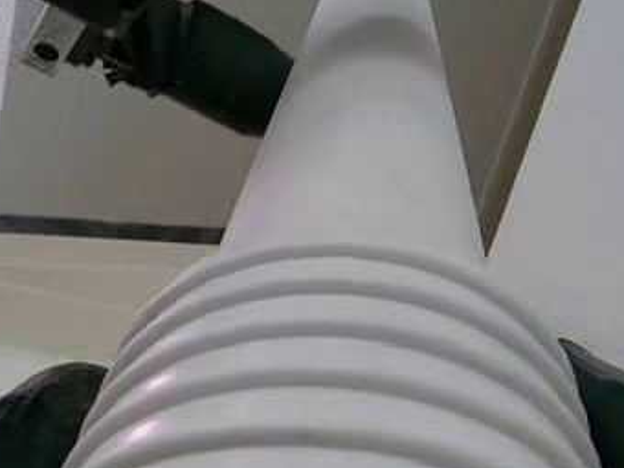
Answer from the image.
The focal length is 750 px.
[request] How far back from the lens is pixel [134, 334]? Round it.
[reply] 7 centimeters
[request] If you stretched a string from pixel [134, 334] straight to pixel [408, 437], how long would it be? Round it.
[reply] 3 centimeters
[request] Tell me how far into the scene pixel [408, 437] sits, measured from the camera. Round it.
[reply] 5 centimeters
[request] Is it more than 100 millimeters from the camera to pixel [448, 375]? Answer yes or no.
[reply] no
